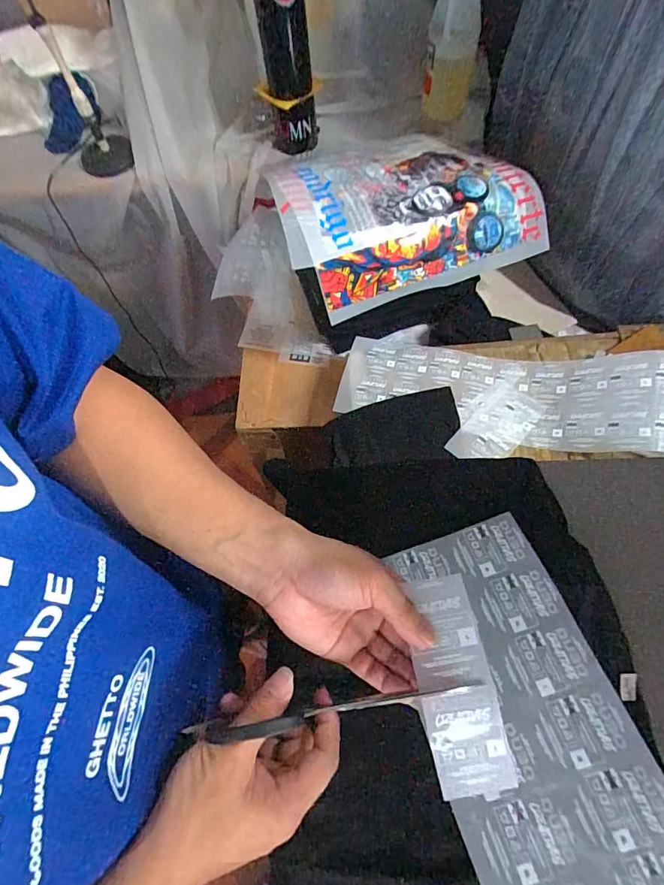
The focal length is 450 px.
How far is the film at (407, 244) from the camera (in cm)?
68.5
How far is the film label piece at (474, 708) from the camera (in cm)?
30.5
